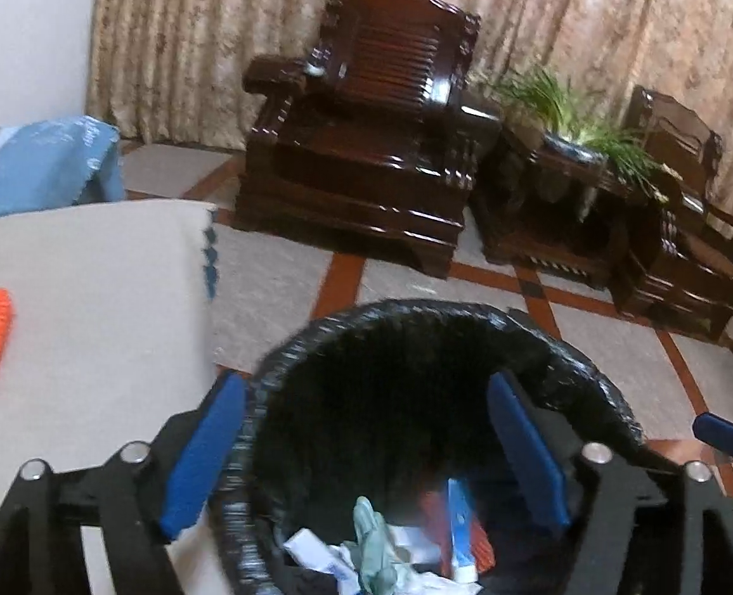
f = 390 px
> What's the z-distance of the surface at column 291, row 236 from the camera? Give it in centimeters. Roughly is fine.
Somewhere near 139 cm.
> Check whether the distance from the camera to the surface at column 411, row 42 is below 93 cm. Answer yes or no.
no
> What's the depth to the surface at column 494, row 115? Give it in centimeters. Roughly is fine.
Looks like 104 cm.
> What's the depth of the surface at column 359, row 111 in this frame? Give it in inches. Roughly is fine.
About 62 in.
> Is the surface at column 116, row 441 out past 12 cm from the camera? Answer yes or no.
yes
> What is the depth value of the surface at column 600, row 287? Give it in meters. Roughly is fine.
It's 1.54 m away.
